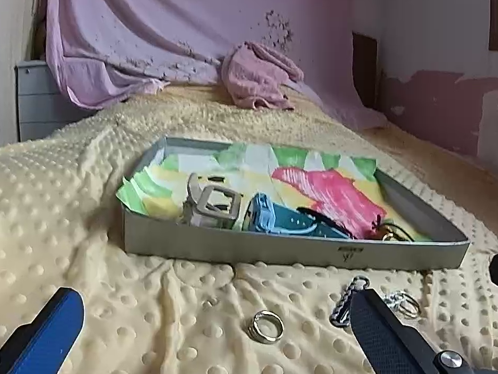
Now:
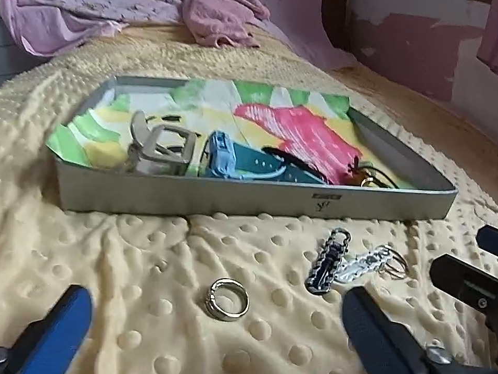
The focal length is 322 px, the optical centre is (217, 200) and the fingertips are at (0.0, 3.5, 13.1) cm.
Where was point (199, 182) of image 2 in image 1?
[243, 235]
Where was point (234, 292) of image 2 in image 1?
[272, 322]
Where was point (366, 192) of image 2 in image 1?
[385, 245]
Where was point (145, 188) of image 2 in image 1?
[198, 238]
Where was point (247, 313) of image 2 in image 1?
[282, 338]
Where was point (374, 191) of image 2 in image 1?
[393, 244]
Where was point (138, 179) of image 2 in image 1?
[193, 230]
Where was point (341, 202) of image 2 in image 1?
[363, 254]
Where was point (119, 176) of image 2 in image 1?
[177, 226]
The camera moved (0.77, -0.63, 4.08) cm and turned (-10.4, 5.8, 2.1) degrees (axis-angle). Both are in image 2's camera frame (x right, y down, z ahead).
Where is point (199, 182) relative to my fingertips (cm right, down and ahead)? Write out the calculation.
In image 1: (243, 235)
Lens distortion: too large to triangulate
Depth by eye ≈ 19.3 cm
Right of the camera = (x − centre x) × depth / focal length = (199 − 217) × 19.3 / 322 = -1.1 cm
Down from the camera = (y − centre y) × depth / focal length = (182 − 200) × 19.3 / 322 = -1.1 cm
From the fingertips = (right, down, depth) − fingertips = (-1.1, -1.1, 19.3) − (0.0, 3.5, 13.1) = (-1.1, -4.6, 6.2) cm
If I closed now, would that point be between the fingertips? no
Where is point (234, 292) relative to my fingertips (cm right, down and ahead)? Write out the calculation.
In image 1: (272, 322)
Lens distortion: too large to triangulate
Depth by eye ≈ 14.9 cm
Right of the camera = (x − centre x) × depth / focal length = (234 − 217) × 14.9 / 322 = 0.8 cm
Down from the camera = (y − centre y) × depth / focal length = (292 − 200) × 14.9 / 322 = 4.3 cm
From the fingertips = (right, down, depth) − fingertips = (0.8, 4.3, 14.9) − (0.0, 3.5, 13.1) = (0.8, 0.8, 1.8) cm
If I closed now, would that point be between the fingertips? no
